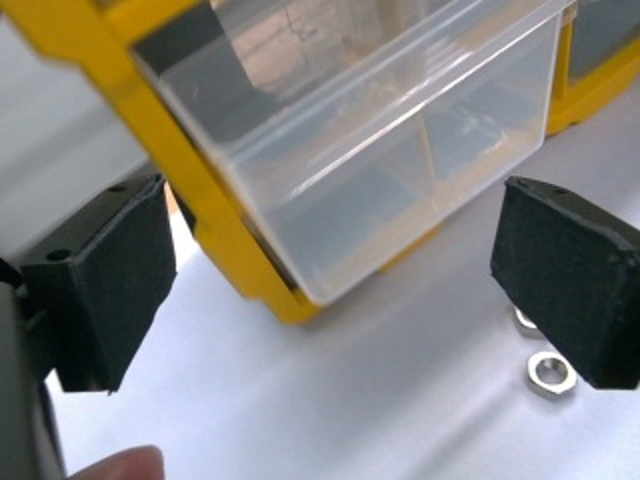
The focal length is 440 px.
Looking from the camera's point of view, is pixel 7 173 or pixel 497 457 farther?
pixel 7 173

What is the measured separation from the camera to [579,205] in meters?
0.088

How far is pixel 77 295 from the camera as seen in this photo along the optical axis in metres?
0.070

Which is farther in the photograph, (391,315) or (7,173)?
(7,173)

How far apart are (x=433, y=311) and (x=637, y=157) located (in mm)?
178

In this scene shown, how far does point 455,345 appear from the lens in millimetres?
257

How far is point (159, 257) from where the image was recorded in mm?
98

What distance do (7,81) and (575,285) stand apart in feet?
5.518

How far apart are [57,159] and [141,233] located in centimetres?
171.2

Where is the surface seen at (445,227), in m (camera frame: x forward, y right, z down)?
(0.313, 0.089, -0.009)

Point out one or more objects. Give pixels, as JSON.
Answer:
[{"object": "clear drawer", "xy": [365, 151]}]

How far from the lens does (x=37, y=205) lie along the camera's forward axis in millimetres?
1548

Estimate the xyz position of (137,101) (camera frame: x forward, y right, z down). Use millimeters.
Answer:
(165, -70, -54)

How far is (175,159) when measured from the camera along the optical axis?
0.611 feet

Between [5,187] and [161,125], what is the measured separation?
1.648m

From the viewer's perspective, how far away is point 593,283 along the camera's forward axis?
79mm

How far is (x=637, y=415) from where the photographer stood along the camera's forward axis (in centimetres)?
20.8

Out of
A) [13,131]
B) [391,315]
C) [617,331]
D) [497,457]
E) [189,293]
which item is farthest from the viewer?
[13,131]
